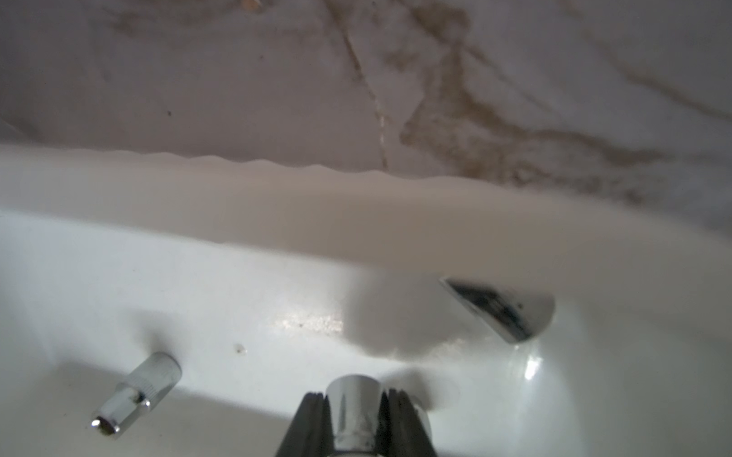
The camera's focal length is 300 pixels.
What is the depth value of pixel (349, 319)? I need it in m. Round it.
I'd say 0.10 meters.
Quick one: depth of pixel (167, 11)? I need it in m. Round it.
I'd estimate 0.09 meters.
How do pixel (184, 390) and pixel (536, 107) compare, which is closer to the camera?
Pixel (536, 107) sits closer.
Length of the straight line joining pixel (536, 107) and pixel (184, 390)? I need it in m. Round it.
Roughly 0.17 meters in a straight line.
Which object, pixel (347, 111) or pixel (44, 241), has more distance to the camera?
I think pixel (44, 241).
